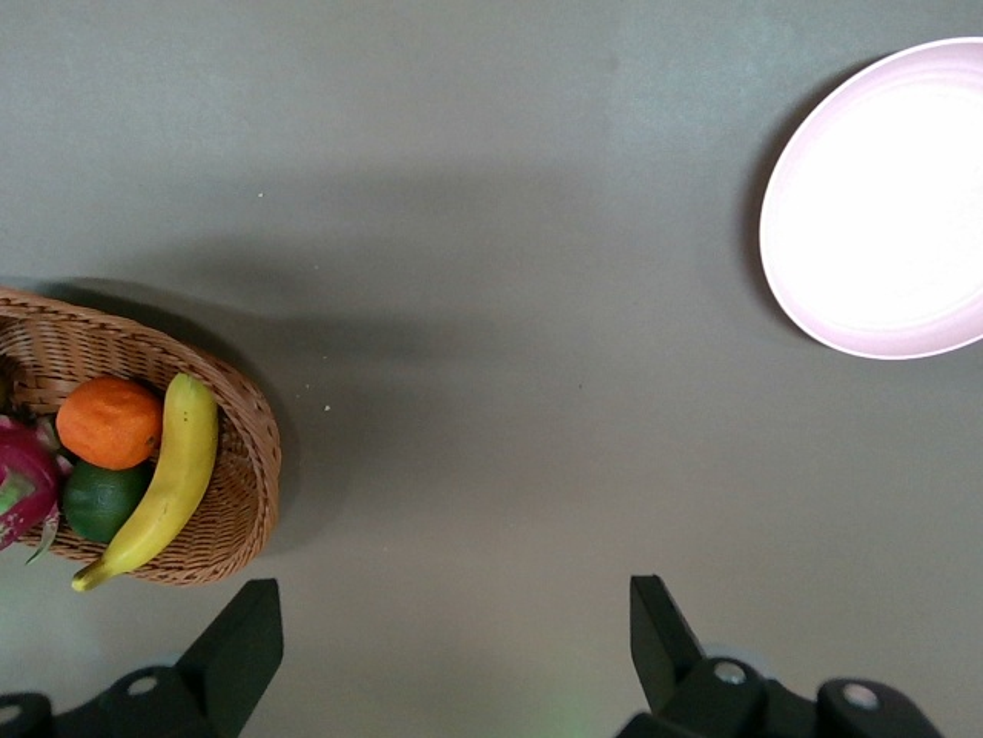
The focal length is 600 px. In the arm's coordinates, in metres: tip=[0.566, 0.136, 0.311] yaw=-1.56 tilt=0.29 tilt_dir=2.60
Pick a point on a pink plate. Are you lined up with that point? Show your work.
Pink plate: pixel (871, 211)
Where the gripper would land: (539, 305)
Error right in the picture ≈ 0.221 m
Error up in the picture ≈ 0.073 m
Picture right, in the arm's axes = (cos(yaw), sin(yaw)) = (cos(-1.56), sin(-1.56)) = (0.011, -1.000)
Picture up, in the arm's axes = (-sin(yaw), cos(yaw)) = (1.000, 0.011)
Move = error right × picture right + error up × picture up = 0.221 × (0.011, -1.000) + 0.073 × (1.000, 0.011) = (0.075, -0.220) m
New position = tip + move = (0.566, 0.136) + (0.075, -0.220) = (0.641, -0.084) m
Length of the move = √(0.075² + (-0.220)²) = 0.232 m
Lined up (within 0.02 m)? 0.232 ≥ 0.02, so no
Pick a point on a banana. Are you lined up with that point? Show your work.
Banana: pixel (189, 438)
Where the gripper would land: (539, 305)
Error right in the picture ≈ -0.275 m
Error up in the picture ≈ -0.103 m
Picture right, in the arm's axes = (cos(yaw), sin(yaw)) = (cos(-1.56), sin(-1.56)) = (0.011, -1.000)
Picture up, in the arm's axes = (-sin(yaw), cos(yaw)) = (1.000, 0.011)
Move = error right × picture right + error up × picture up = -0.275 × (0.011, -1.000) + (-0.103) × (1.000, 0.011) = (-0.106, 0.274) m
New position = tip + move = (0.566, 0.136) + (-0.106, 0.274) = (0.460, 0.410) m
Length of the move = √((-0.106)² + 0.274²) = 0.294 m
Lined up (within 0.02 m)? 0.294 ≥ 0.02, so no
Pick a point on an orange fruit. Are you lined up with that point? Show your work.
Orange fruit: pixel (111, 418)
Where the gripper would land: (539, 305)
Error right in the picture ≈ -0.323 m
Error up in the picture ≈ -0.080 m
Picture right, in the arm's axes = (cos(yaw), sin(yaw)) = (cos(-1.56), sin(-1.56)) = (0.011, -1.000)
Picture up, in the arm's axes = (-sin(yaw), cos(yaw)) = (1.000, 0.011)
Move = error right × picture right + error up × picture up = -0.323 × (0.011, -1.000) + (-0.080) × (1.000, 0.011) = (-0.084, 0.322) m
New position = tip + move = (0.566, 0.136) + (-0.084, 0.322) = (0.482, 0.458) m
Length of the move = √((-0.084)² + 0.322²) = 0.333 m
Lined up (within 0.02 m)? 0.333 ≥ 0.02, so no
